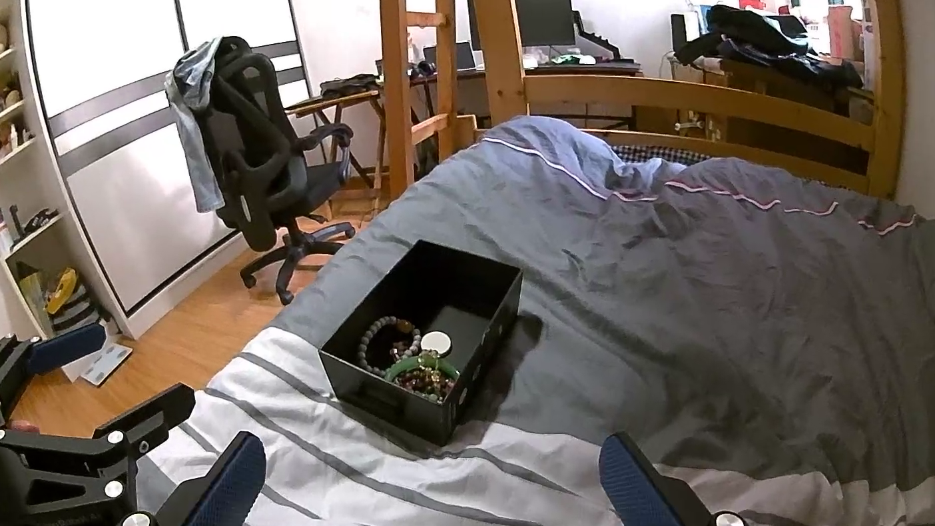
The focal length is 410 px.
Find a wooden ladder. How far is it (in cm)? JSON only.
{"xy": [402, 135], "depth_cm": 78.7}
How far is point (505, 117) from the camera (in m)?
0.959
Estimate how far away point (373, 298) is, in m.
0.384
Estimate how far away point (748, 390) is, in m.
0.285
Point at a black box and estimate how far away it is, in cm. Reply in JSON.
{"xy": [461, 295], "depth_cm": 44.8}
